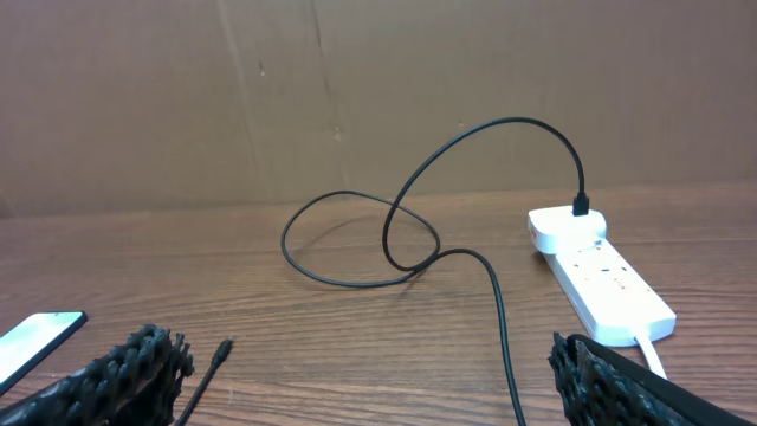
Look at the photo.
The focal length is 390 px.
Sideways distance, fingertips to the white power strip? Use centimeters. right: 20.9
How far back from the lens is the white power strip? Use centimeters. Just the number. 34.2
